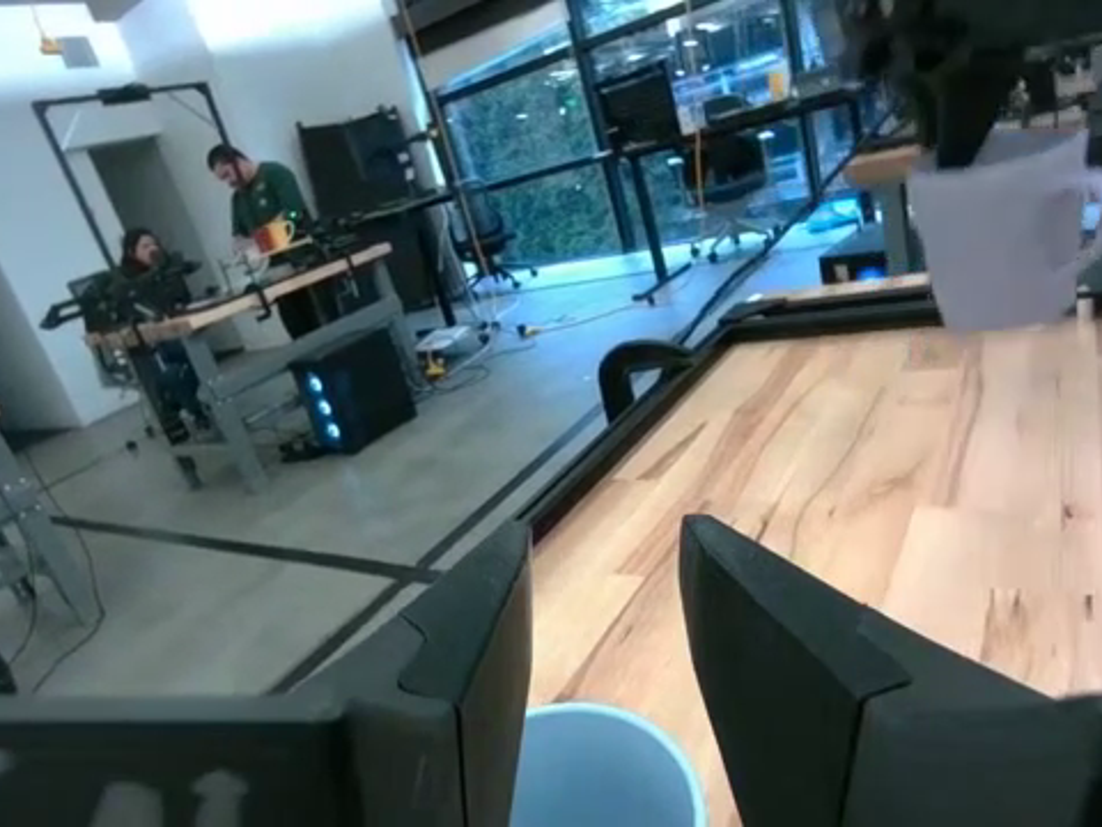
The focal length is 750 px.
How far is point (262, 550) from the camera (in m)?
2.82
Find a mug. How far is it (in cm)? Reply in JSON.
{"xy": [997, 207], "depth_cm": 40.1}
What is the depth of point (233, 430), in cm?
345.4
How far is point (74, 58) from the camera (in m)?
4.90
